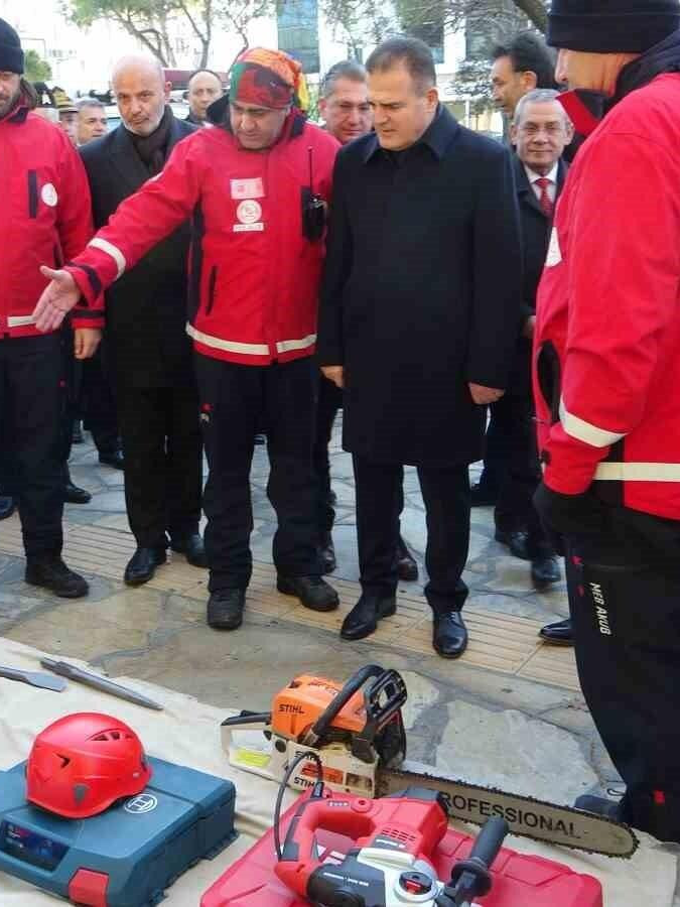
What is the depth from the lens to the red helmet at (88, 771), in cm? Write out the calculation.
Edges: (25, 767), (150, 767)
Physical span across the view ≈ 30.6 cm
Span in pixels = 150 - 25 = 125 px
Focal length ≈ 1140 px
Depth = focal length · physical span / span in pixels = 1140 · 30.6 / 125 = 279.1 cm
